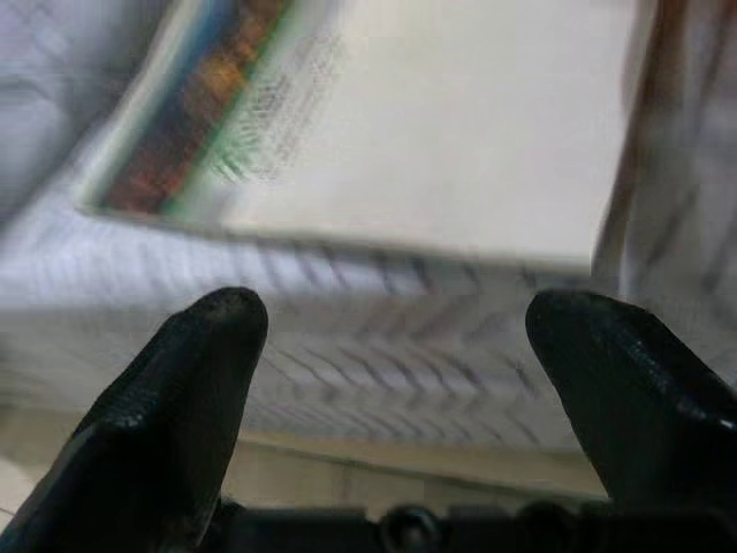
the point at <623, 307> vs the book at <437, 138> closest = point at <623, 307>
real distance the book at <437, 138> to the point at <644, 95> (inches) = 2.2
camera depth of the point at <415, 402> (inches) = 8.1
